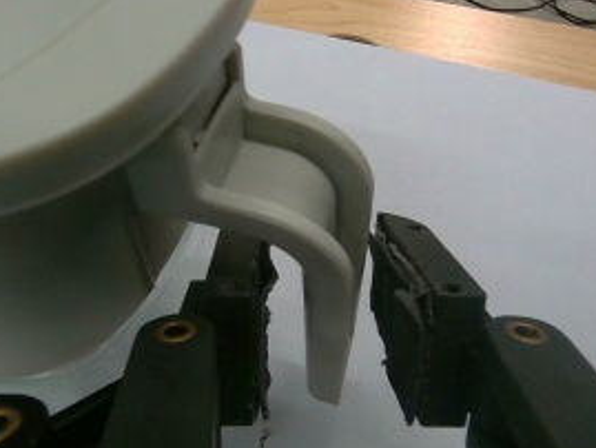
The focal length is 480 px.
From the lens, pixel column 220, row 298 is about 7.5 cm away.
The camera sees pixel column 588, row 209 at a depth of 19.3 cm.
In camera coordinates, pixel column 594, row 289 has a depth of 17.0 cm.
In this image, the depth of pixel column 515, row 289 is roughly 16.8 cm.
